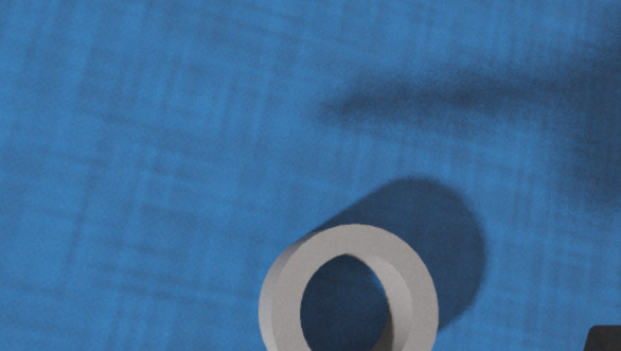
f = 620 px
Question: What distance is there between the point at (308, 88) and the point at (74, 319)?
[A] 3.7 inches
[B] 1.2 inches
[C] 0.7 inches
[D] 2.1 inches
Answer: [A]

Question: What's the camera's distance to the point at (317, 155)?
[A] 11.8 inches
[B] 18.5 inches
[C] 29.0 inches
[D] 7.5 inches
Answer: [D]

Question: Need the farther of the point at (556, 12) and the point at (74, 319) from the camera.
[A] the point at (556, 12)
[B] the point at (74, 319)
Answer: [A]

Question: Is the point at (350, 124) in excess of 11 inches from the lens?
[A] Yes
[B] No
Answer: [B]

